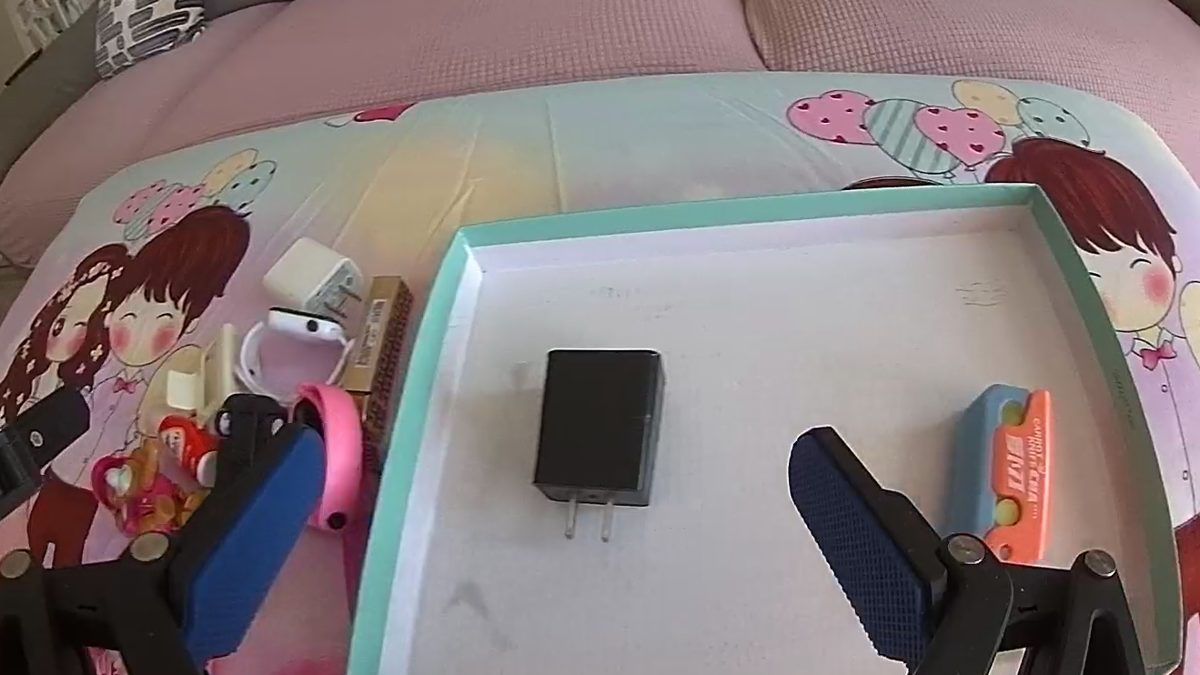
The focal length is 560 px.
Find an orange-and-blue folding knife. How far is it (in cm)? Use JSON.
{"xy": [1011, 472], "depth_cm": 13.2}
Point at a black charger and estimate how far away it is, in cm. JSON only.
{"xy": [601, 427], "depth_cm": 18.2}
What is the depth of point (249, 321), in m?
0.296
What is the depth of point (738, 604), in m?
0.154
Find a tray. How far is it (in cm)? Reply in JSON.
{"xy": [450, 315], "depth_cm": 24.5}
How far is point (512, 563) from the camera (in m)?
0.182
